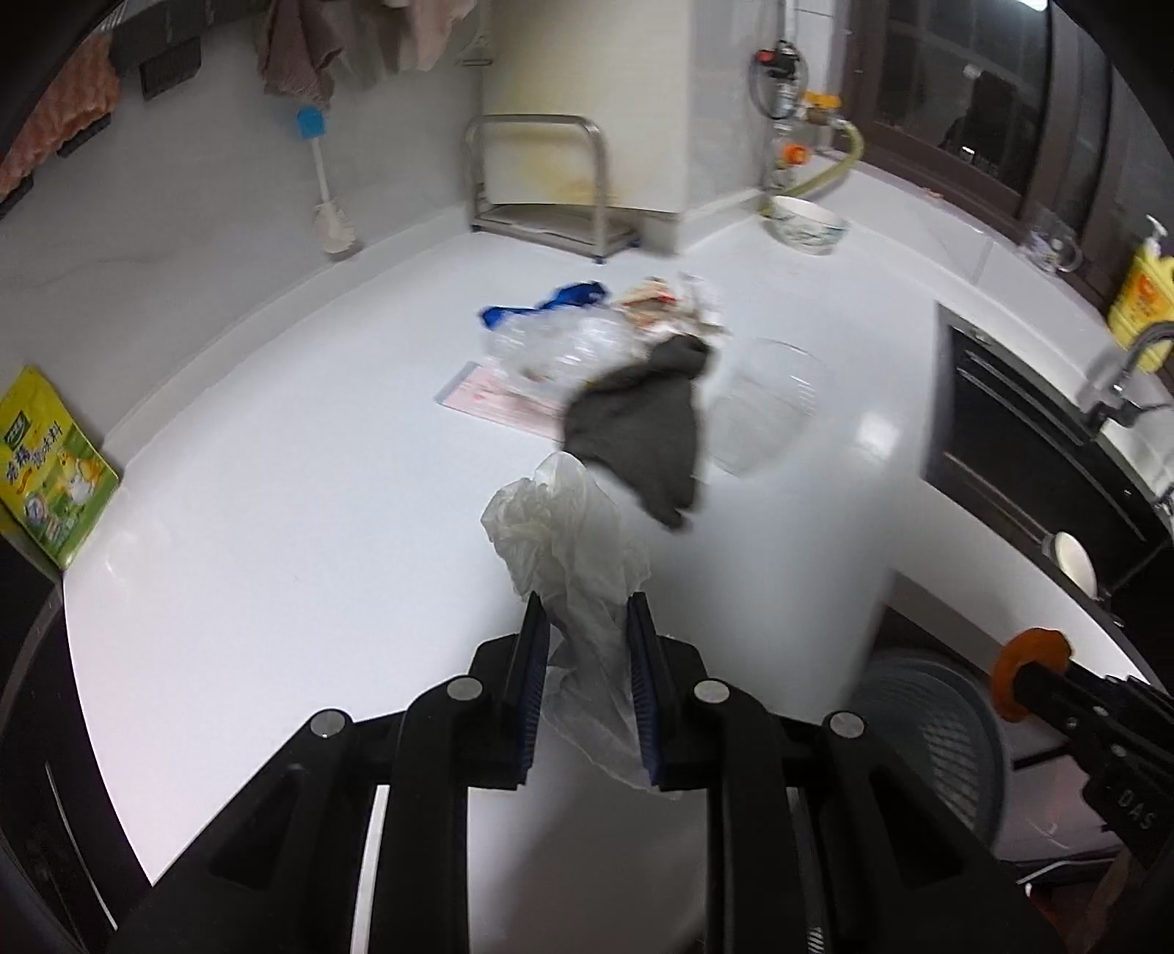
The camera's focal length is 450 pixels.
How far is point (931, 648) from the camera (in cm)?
19.6
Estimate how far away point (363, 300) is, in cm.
41.6
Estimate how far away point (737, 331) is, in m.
0.370
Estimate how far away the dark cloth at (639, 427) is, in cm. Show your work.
Actual span ≈ 7.6 cm
Edge pixels: (564, 420), (697, 433)
Apparent span = √((697 − 564)² + (433 − 420)²) = 134 px
Depth = focal length × actual span ÷ apparent span = 450 × 7.6 ÷ 134 = 25.5 cm
